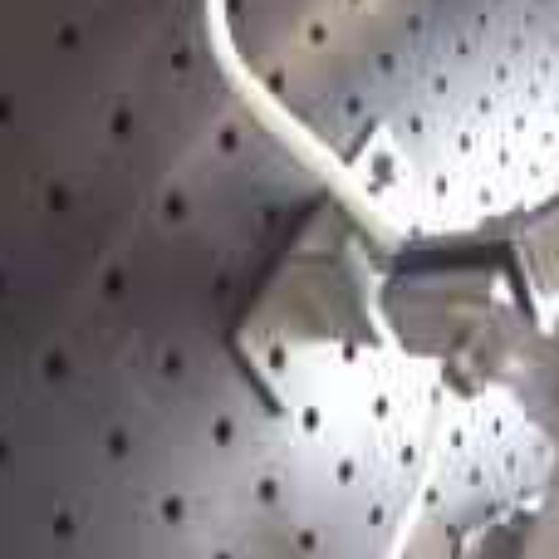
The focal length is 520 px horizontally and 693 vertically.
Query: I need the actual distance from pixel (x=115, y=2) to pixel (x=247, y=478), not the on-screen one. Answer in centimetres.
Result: Straight line: 11.9 cm.
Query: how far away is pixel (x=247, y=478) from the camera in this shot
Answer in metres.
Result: 0.164 m, roughly.
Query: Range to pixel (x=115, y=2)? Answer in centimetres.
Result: It's 13.6 cm away.
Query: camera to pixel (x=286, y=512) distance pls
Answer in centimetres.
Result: It's about 17.3 cm away.
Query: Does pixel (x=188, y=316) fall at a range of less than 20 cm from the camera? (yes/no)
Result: Yes
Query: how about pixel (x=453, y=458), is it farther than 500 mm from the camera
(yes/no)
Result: No
